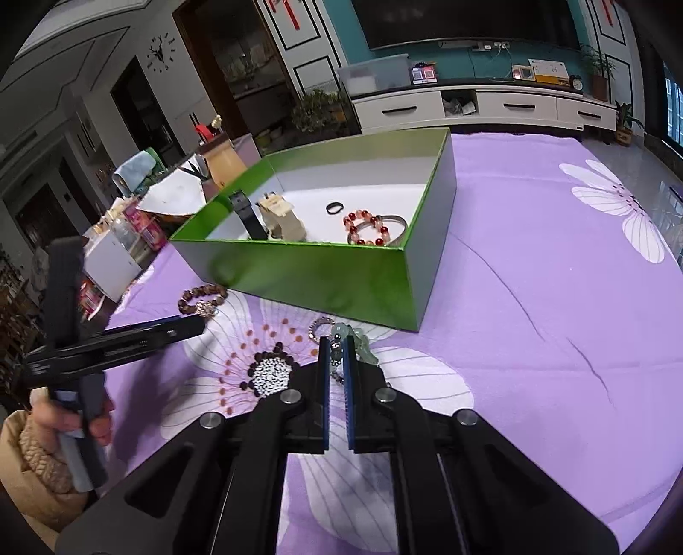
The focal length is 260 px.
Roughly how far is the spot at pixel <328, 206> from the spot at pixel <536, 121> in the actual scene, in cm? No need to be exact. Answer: 183 cm.
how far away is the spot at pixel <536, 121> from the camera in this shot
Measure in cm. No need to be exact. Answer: 113 cm.
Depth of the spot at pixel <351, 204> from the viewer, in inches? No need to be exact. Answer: 12 in.
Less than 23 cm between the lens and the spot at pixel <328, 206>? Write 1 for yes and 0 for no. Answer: 0
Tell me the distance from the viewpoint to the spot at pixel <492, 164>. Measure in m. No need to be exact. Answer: 0.29 m.
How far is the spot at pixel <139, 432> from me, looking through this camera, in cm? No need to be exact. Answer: 17 cm.
